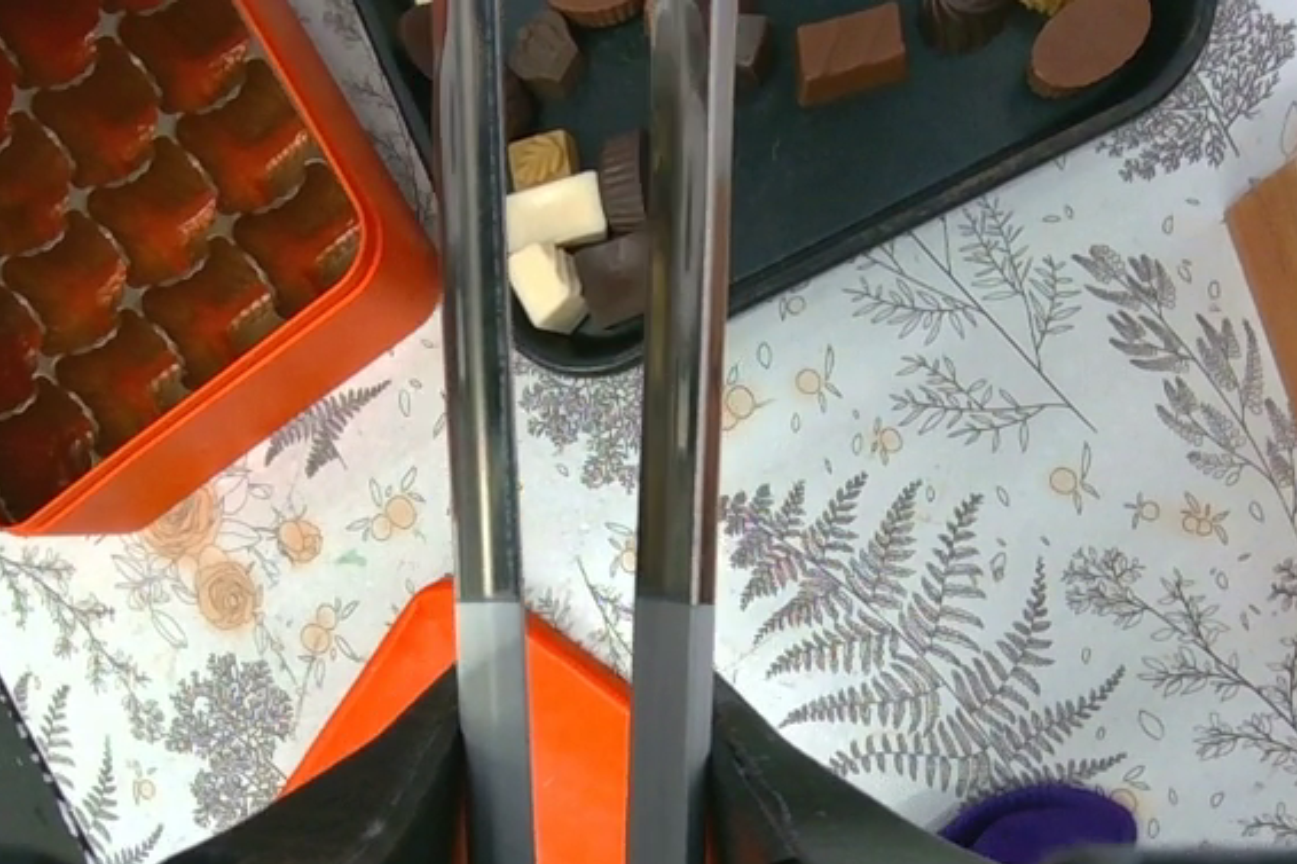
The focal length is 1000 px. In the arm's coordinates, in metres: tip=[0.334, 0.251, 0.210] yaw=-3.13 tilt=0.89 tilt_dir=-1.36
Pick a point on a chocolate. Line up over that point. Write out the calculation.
Chocolate: at (1096, 56)
Spot straight below the gripper: (727, 606)
Gap right in the image ≈ 0.115 m
Gap up in the image ≈ 0.169 m
Image right, in the arm's axes = (cos(yaw), sin(yaw)) = (cos(-3.13), sin(-3.13)) = (-1.000, -0.012)
Image up, in the arm's axes = (-sin(yaw), cos(yaw)) = (0.012, -1.000)
Move = gap right · image right + gap up · image up = 0.115 · (-1.000, -0.012) + 0.169 · (0.012, -1.000) = (-0.113, -0.170) m
New position = tip + move = (0.334, 0.251) + (-0.113, -0.170) = (0.221, 0.081) m
Distance to move = √((-0.113)² + (-0.170)²) = 0.204 m
Lined up before moving (within 0.02 m)? 0.204 ≥ 0.02, so no
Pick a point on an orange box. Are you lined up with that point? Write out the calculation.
Orange box: at (76, 154)
Spot straight below the gripper: (727, 606)
Gap right in the image ≈ -0.228 m
Gap up in the image ≈ 0.165 m
Image right, in the arm's axes = (cos(yaw), sin(yaw)) = (cos(-3.13), sin(-3.13)) = (-1.000, -0.012)
Image up, in the arm's axes = (-sin(yaw), cos(yaw)) = (0.012, -1.000)
Move = gap right · image right + gap up · image up = -0.228 · (-1.000, -0.012) + 0.165 · (0.012, -1.000) = (0.230, -0.162) m
New position = tip + move = (0.334, 0.251) + (0.230, -0.162) = (0.564, 0.089) m
Distance to move = √(0.230² + (-0.162)²) = 0.281 m
Lined up (within 0.02 m)? 0.281 ≥ 0.02, so no
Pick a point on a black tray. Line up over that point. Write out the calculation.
Black tray: at (853, 170)
Spot straight below the gripper: (727, 606)
Gap right in the image ≈ 0.044 m
Gap up in the image ≈ 0.147 m
Image right, in the arm's axes = (cos(yaw), sin(yaw)) = (cos(-3.13), sin(-3.13)) = (-1.000, -0.012)
Image up, in the arm's axes = (-sin(yaw), cos(yaw)) = (0.012, -1.000)
Move = gap right · image right + gap up · image up = 0.044 · (-1.000, -0.012) + 0.147 · (0.012, -1.000) = (-0.042, -0.148) m
New position = tip + move = (0.334, 0.251) + (-0.042, -0.148) = (0.292, 0.103) m
Distance to move = √((-0.042)² + (-0.148)²) = 0.154 m
Lined up before moving (within 0.02 m)? 0.154 ≥ 0.02, so no
